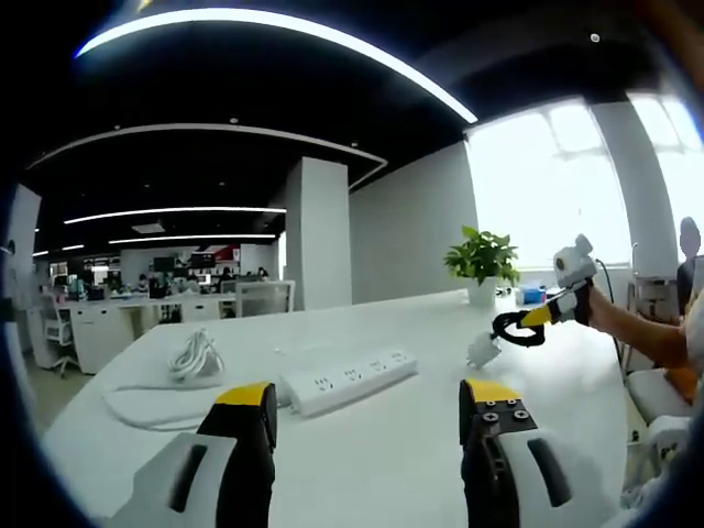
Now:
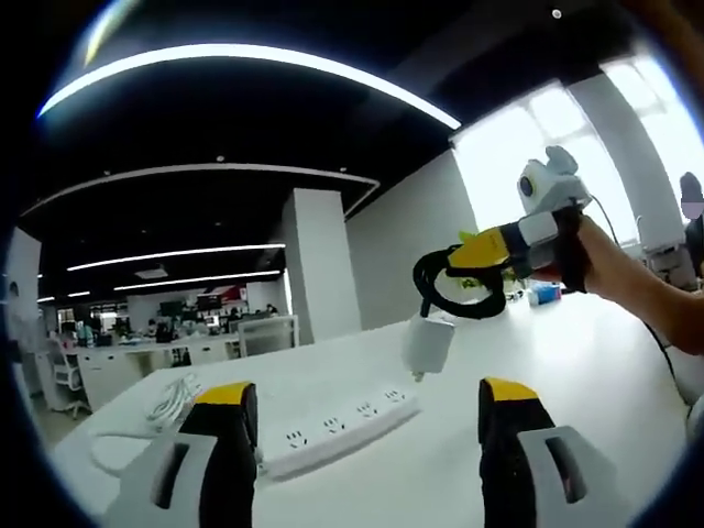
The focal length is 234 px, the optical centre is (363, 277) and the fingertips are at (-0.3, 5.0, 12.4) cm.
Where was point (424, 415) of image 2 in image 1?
[419, 377]
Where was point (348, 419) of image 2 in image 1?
[363, 371]
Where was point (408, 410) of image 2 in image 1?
[407, 371]
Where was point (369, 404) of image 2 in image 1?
[378, 361]
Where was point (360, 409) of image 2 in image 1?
[372, 364]
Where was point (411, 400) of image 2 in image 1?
[411, 363]
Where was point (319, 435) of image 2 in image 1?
[342, 381]
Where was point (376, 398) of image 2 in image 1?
[384, 357]
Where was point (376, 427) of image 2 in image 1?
[385, 380]
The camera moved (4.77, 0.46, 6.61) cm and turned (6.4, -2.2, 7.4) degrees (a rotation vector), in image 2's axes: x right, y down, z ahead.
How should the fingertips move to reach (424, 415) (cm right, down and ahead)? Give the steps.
In image 1: (419, 377)
Lens distortion: significant, but it mostly cancels in the depth
Without the rotation = (419, 377) rotated by (-6.4, 2.2, -7.4) degrees = (447, 401)
Disparity in x = 447 − 424 = 23 px
Pixels from centre = 447 − 363 = 84 px
Depth = (focal length × move right − pixels from centre × move ahead) ÷ disparity = (234 × 4.77 − 84 × 6.61) ÷ 23 = (1116.18 − 555.24) ÷ 23 = 560.94 ÷ 23 = 24.4 cm
Right of the camera ≈ 7.4 cm
Down from the camera ≈ 16.9 cm
Offset = (right, down, depth) − fingertips = (7.4, 16.9, 24.4) − (-0.3, 5.0, 12.4) = (7.7, 11.9, 12.0) cm
Is that point where the fingertips would close? no
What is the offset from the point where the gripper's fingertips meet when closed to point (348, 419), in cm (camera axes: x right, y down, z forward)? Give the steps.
In image 1: (363, 371)
Lens distortion: too large to triangulate
Estimated depth ≈ 22.6 cm
Right of the camera ≈ -1.7 cm
Down from the camera ≈ 15.8 cm
Offset = (right, down, depth) − fingertips = (-1.7, 15.8, 22.6) − (-0.3, 5.0, 12.4) = (-1.4, 10.8, 10.2) cm
Is that point where the fingertips would close? no
